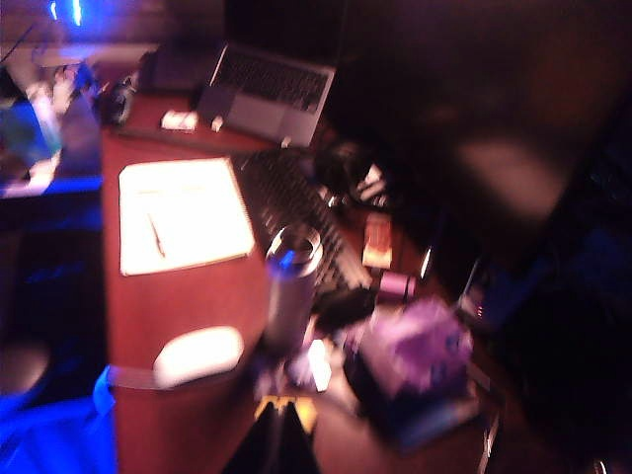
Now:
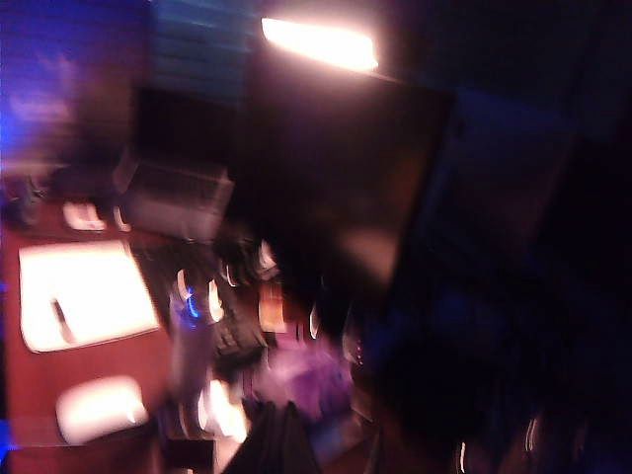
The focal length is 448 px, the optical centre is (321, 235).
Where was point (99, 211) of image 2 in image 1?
[190, 107]
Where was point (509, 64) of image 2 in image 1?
out of view
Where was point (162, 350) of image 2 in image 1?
[258, 279]
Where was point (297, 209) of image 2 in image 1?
[414, 118]
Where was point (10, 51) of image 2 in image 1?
out of view
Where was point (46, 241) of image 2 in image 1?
[139, 143]
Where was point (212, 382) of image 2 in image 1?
[309, 327]
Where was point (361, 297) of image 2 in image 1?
[490, 241]
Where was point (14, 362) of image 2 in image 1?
[109, 288]
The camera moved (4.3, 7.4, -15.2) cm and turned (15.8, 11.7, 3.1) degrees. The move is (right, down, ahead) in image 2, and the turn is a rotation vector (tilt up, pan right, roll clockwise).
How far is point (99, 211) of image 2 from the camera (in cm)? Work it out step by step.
Same point in image 1: (190, 107)
Lens distortion: small
Corrected for the turn = (190, 107) rotated by (-15.8, -11.7, -3.1) degrees = (86, 239)
Shift in y = 239 - 211 = 28 px
Pixels from centre = 239 - 235 = 4 px
Depth = (focal length * move down - pixels from centre * move ahead) / shift = (448 * 7.4 - 4 * (-15.2)) / 28 = (3315.2 - (-60.8)) / 28 = 3376 / 28 = 120.6 cm
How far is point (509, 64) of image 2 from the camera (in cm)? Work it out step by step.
Same point in image 1: out of view, so can't triangulate
Estimated depth ~ 141.5 cm
